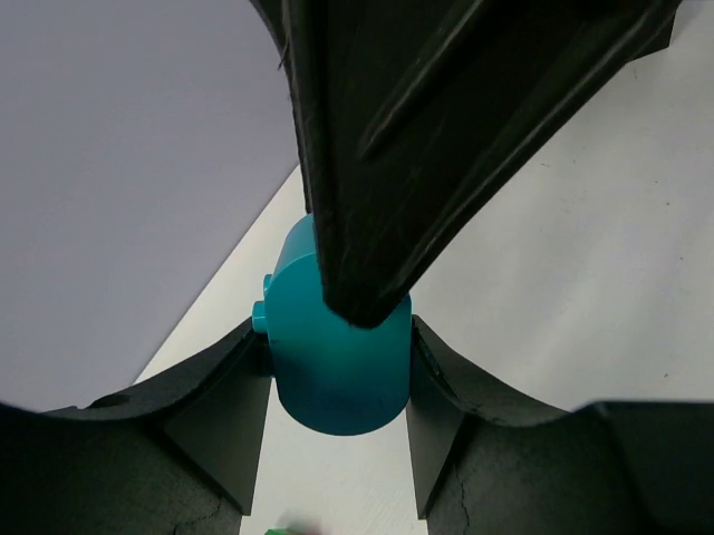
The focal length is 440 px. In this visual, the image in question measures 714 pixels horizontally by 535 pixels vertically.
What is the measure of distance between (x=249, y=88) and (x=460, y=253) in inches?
13.18

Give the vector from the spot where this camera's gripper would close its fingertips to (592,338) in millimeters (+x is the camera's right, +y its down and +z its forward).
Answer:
(210, 41, 223)

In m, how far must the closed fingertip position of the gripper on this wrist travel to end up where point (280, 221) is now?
0.47

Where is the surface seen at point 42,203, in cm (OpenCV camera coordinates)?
(-30.8, -6.6, 42.6)

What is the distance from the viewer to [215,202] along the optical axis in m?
0.57

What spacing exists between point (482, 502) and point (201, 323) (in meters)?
0.55

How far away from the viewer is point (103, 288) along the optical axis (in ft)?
1.63

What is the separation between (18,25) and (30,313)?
27.3 cm

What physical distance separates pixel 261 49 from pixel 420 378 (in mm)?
547

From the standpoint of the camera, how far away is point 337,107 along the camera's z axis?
0.08m

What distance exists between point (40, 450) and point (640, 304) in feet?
1.40

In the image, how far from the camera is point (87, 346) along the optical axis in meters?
0.51

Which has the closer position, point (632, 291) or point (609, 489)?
point (609, 489)

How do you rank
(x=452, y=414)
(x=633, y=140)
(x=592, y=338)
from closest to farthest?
(x=452, y=414) < (x=592, y=338) < (x=633, y=140)

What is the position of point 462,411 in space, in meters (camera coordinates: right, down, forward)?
(0.017, 0.023, 0.070)

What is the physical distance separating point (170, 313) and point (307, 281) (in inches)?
20.47

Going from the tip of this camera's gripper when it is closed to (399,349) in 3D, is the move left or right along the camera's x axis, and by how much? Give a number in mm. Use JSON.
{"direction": "right", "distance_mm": 18}

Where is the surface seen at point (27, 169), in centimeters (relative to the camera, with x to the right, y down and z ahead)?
(-31.0, -9.5, 40.8)

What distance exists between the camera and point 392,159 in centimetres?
8.1

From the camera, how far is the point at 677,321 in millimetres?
352

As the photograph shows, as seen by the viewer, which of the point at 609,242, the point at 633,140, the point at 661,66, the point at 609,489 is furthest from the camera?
the point at 661,66

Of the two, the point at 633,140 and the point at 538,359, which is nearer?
the point at 538,359

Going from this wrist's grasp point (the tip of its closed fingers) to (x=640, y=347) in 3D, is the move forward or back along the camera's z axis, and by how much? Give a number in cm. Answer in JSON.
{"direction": "forward", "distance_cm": 20.5}

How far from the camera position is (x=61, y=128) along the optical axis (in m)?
0.42

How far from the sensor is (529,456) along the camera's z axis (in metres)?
0.05

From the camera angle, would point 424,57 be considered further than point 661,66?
No

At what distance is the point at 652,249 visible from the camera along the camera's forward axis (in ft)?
1.27
